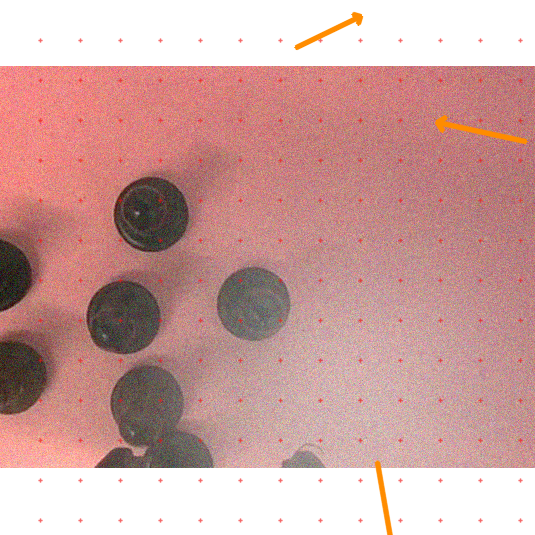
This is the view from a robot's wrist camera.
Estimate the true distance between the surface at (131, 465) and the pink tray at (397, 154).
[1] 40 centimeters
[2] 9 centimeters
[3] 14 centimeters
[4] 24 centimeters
2
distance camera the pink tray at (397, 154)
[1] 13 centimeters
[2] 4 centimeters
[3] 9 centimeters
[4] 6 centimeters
1
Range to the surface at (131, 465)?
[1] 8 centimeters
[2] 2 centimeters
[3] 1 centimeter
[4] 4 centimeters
1
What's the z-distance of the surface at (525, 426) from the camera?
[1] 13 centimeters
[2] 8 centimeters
1
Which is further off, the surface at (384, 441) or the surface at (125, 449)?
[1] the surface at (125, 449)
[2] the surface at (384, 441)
2
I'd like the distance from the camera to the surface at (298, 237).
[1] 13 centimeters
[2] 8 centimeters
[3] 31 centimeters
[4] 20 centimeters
1
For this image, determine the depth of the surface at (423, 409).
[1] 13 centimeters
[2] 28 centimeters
1
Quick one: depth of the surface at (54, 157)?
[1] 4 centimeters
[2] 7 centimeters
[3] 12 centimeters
3
